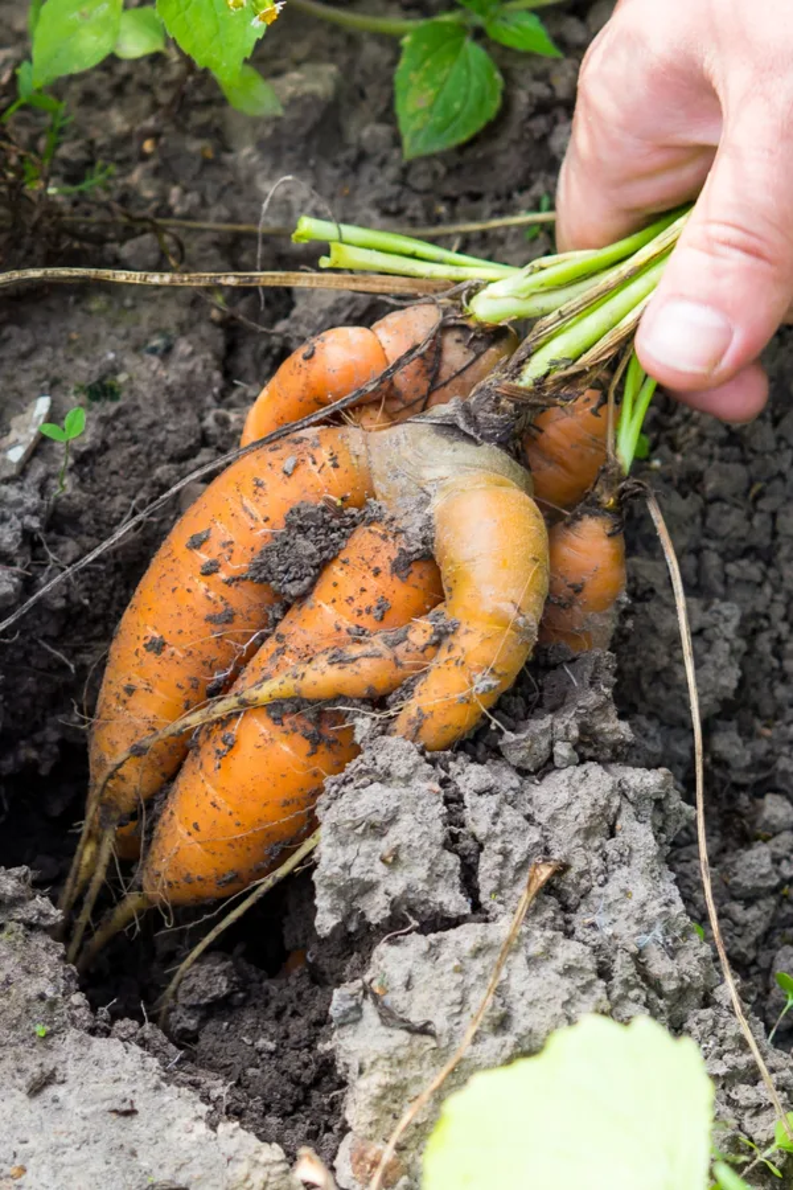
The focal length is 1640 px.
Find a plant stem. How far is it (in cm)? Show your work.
Position in the image: (387, 245)
Endpoints: (298, 226), (517, 269)
Apparent size = sqrt((517 - 298)^2 + (269 - 226)^2) = 223 px
Real size ≈ 4.6 cm
Depth = focal length * real size / apparent size = 1640 * 4.6 / 223 = 33.8 cm
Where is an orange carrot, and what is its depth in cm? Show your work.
Position in the image: (374, 594)
Endpoints: (85, 959), (517, 467)
Apparent size = sqrt((517 - 85)^2 + (959 - 467)^2) = 655 px
Real size ≈ 12.4 cm
Depth = focal length * real size / apparent size = 1640 * 12.4 / 655 = 31.0 cm
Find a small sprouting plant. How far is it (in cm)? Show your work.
Position in the image: (66, 438)
Endpoints: (56, 495), (70, 409)
Apparent size = sqrt((70 - 56)^2 + (495 - 409)^2) = 87 px
Real size ≈ 1.7 cm
Depth = focal length * real size / apparent size = 1640 * 1.7 / 87 = 32.0 cm
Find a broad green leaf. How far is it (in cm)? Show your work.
Position in the image: (443, 89)
Endpoints: (434, 152), (453, 24)
Apparent size = sqrt((453 - 434)^2 + (152 - 24)^2) = 129 px
Real size ≈ 3.0 cm
Depth = focal length * real size / apparent size = 1640 * 3.0 / 129 = 38.1 cm
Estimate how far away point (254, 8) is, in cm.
31.4
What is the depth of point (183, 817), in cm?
32.0
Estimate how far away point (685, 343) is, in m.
0.301
